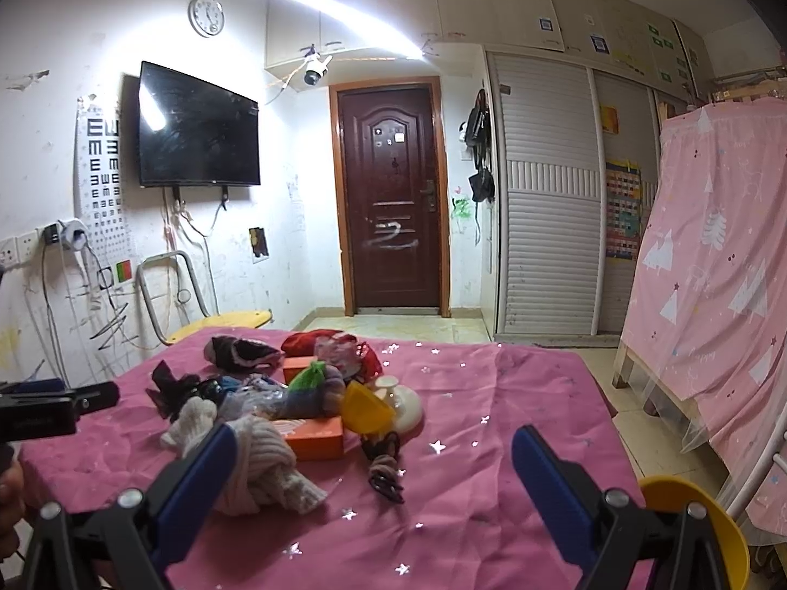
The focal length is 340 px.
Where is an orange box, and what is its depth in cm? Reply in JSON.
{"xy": [315, 440], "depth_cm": 22.4}
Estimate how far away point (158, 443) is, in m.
0.240
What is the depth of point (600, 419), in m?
0.244
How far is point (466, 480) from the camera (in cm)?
20.5
